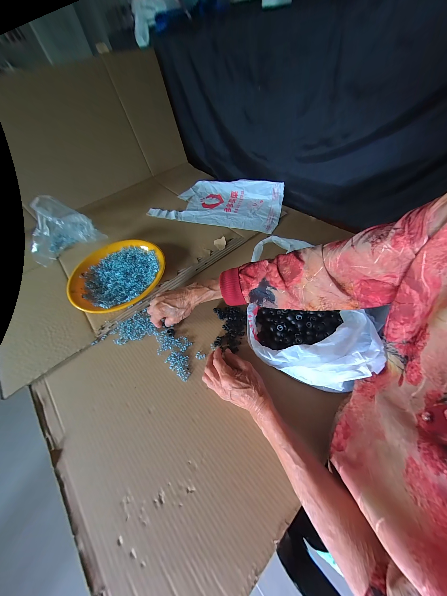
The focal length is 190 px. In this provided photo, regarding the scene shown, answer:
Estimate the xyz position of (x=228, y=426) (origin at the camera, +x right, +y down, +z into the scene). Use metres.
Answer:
(0.008, 0.222, 0.326)

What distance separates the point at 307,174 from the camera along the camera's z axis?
22.64 inches

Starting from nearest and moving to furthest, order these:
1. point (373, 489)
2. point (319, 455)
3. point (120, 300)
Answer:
point (373, 489) → point (319, 455) → point (120, 300)

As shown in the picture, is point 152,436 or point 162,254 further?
point 162,254

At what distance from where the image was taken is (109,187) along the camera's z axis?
999mm

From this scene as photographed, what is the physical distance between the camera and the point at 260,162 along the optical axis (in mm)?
655

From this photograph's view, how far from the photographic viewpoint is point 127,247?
1.844 ft

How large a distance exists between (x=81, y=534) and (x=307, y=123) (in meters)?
0.956

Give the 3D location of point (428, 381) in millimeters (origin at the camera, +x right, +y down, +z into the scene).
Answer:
(209, 85, 192)

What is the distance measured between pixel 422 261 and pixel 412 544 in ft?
0.782

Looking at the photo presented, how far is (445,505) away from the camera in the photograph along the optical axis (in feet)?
0.457

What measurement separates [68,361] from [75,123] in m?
0.899

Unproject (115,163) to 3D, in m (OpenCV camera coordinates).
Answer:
(-0.497, -0.621, 0.872)

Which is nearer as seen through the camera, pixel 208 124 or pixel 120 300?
pixel 120 300

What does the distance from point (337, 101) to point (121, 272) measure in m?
0.686

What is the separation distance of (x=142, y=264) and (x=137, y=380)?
303 millimetres

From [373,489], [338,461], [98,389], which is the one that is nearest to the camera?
[373,489]

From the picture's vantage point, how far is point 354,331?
0.305 m

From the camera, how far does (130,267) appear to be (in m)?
0.526

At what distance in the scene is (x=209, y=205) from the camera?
0.715 meters

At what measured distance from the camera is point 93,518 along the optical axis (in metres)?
0.274

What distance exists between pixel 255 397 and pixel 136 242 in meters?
0.516

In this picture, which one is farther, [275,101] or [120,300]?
[275,101]
